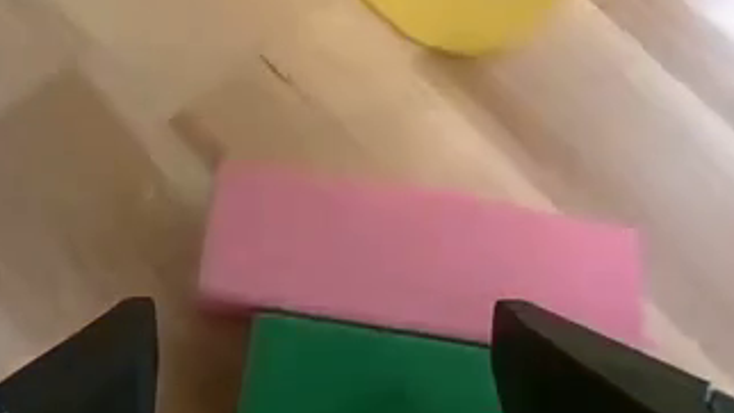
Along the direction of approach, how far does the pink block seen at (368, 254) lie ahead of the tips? 1.3 cm or so.
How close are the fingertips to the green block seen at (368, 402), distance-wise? approx 1.3 cm
